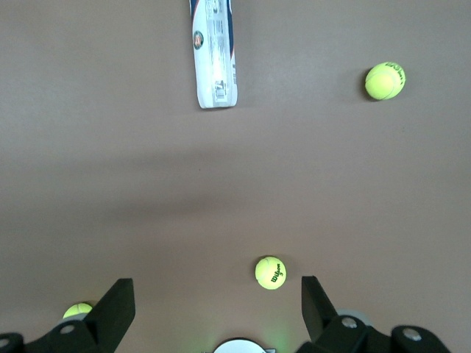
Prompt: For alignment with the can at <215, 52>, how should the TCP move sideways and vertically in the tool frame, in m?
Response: 0.023 left and 0.235 up

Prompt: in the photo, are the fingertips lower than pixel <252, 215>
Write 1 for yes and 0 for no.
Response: 1

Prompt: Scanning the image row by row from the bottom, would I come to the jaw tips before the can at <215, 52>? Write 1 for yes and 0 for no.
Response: 1

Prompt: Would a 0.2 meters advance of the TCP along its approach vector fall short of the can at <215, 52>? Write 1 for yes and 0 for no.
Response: 1

